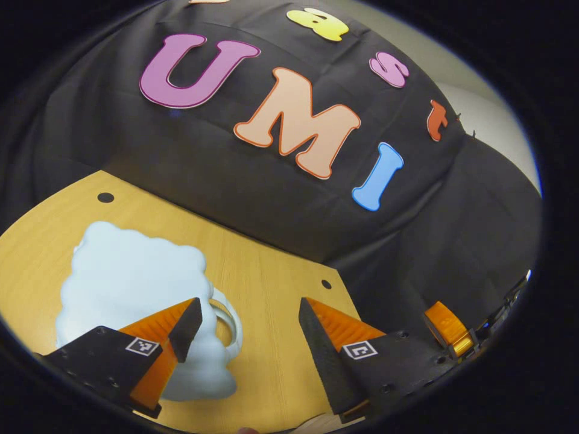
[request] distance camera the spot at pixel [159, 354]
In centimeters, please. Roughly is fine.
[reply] 5 cm
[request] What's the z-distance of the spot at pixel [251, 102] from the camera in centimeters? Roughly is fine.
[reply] 41 cm
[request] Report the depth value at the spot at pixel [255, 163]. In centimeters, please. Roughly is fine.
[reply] 53 cm
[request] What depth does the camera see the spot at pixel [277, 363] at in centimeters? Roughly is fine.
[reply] 31 cm
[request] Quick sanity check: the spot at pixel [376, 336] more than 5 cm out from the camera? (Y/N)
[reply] Y
